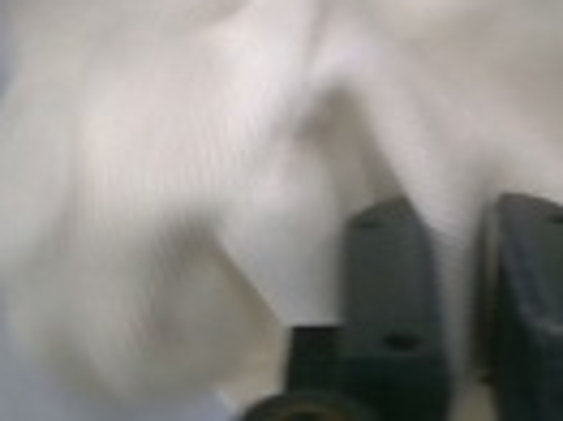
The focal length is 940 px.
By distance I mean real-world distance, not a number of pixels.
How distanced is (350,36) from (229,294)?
32mm

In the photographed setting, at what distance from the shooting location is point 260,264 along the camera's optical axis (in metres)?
0.103

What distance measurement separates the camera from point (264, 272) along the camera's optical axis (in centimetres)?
10.3

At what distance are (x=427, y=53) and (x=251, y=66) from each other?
1.9 centimetres

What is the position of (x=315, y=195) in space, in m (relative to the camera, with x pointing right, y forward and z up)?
(0.004, 0.102, 0.002)

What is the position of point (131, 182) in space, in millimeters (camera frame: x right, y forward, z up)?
(-16, 104, 3)

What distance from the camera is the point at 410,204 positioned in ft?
0.308

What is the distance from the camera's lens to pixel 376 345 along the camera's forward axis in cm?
7.0

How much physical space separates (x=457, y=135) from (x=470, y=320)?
20 mm

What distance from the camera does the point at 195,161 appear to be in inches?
4.06

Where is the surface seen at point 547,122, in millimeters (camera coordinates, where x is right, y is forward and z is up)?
(28, 96, 9)

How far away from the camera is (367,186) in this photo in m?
0.101

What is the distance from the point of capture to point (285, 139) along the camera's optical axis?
103 millimetres

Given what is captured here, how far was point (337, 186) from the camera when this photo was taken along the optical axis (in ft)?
0.334

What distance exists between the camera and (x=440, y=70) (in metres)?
0.100
